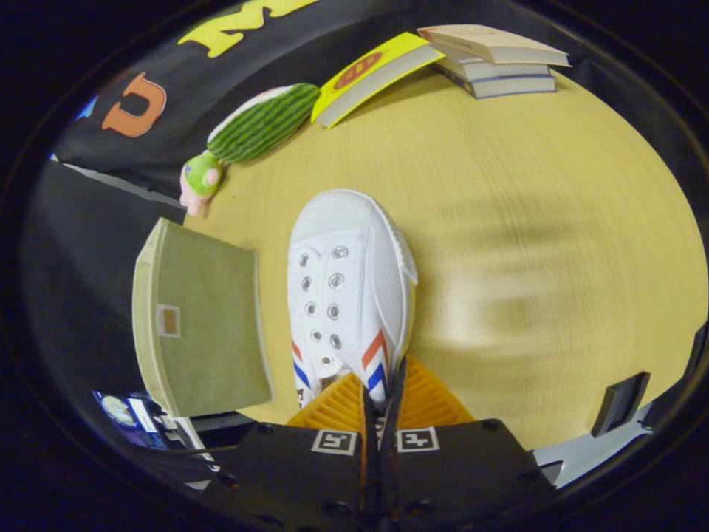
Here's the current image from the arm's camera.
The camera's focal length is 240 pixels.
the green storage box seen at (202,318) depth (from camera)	24.9 centimeters
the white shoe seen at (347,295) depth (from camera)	12.5 centimeters
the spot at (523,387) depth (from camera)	14.6 centimeters
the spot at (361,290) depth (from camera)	12.2 centimeters
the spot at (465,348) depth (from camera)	18.7 centimeters
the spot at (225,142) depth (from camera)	38.3 centimeters
